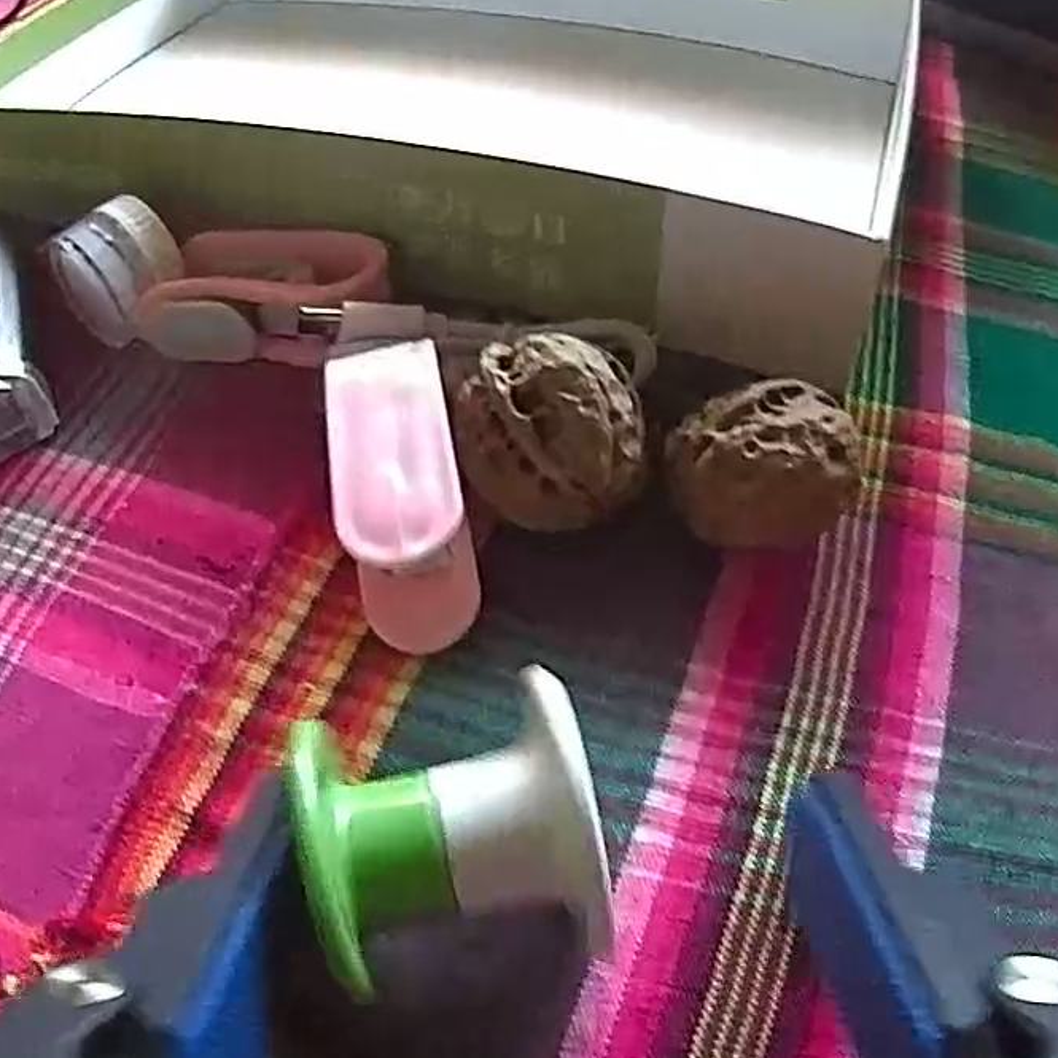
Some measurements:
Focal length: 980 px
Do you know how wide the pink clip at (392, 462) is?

1.7 cm

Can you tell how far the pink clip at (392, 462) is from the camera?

13.3 cm

